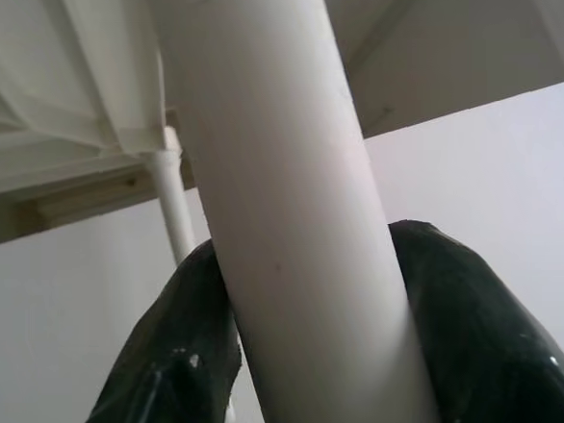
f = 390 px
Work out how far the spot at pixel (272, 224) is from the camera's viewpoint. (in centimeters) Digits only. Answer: 6.5
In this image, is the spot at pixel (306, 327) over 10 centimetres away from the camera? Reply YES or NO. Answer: NO
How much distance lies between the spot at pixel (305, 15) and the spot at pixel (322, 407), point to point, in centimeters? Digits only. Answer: 6.5
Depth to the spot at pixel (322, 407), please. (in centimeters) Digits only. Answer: 6.5
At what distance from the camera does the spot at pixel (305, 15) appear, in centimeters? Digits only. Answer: 6.5
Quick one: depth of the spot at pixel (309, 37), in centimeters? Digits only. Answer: 6.5
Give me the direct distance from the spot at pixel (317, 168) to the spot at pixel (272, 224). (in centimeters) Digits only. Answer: 1.2
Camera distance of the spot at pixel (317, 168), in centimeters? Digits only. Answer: 6.5
